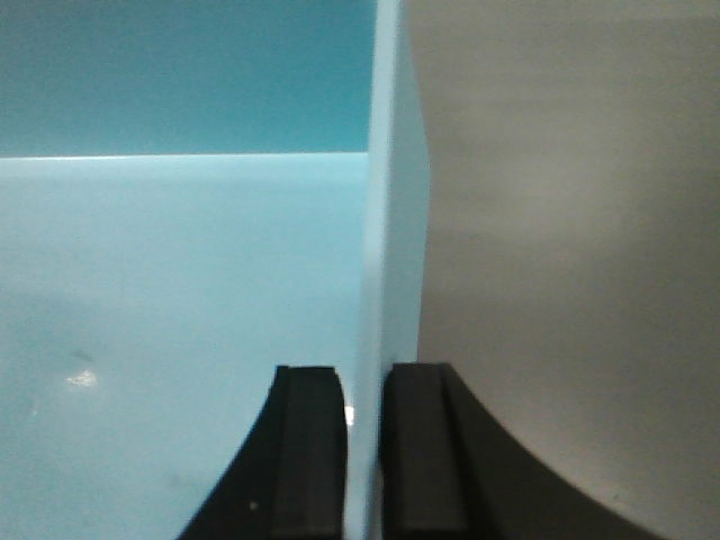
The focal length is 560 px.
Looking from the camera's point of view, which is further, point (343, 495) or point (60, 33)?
point (60, 33)

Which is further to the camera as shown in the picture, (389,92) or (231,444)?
(231,444)

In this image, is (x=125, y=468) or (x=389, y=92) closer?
(x=389, y=92)

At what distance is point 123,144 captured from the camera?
231 mm

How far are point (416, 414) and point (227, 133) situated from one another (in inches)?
6.37

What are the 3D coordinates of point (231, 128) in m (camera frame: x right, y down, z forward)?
(-0.051, -0.049, 0.224)

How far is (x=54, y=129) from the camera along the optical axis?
23.0 centimetres

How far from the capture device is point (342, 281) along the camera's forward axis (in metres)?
0.221

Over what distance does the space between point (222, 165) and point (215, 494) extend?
0.173 metres

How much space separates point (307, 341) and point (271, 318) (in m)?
0.017

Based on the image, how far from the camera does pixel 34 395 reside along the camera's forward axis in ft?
0.743

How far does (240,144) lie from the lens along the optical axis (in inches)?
9.01

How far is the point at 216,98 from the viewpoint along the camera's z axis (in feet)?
0.693

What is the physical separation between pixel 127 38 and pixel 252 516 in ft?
0.547

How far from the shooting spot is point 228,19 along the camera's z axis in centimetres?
17.2

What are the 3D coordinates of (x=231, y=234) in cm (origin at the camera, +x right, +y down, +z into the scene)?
(-5.1, -0.7, 22.1)

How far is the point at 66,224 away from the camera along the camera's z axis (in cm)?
23.1
